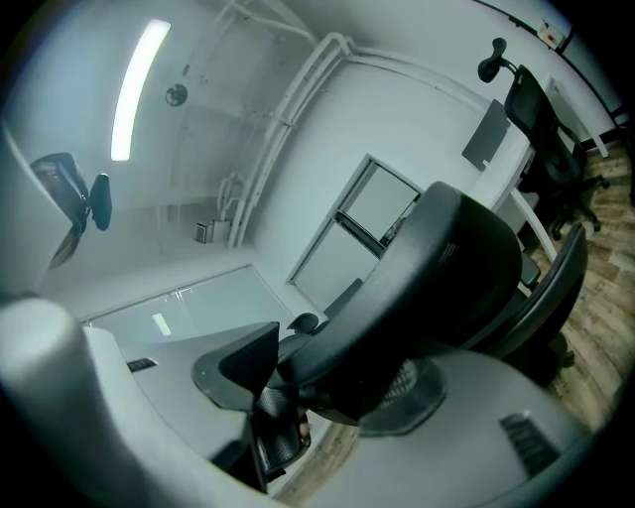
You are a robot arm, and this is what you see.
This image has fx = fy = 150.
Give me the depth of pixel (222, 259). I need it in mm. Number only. 2114
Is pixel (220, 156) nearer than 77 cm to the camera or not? No
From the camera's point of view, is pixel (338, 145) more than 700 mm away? Yes
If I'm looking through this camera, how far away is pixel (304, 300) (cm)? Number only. 232.2
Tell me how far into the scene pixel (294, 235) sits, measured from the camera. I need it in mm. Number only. 2050
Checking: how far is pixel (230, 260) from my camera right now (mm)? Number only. 2183
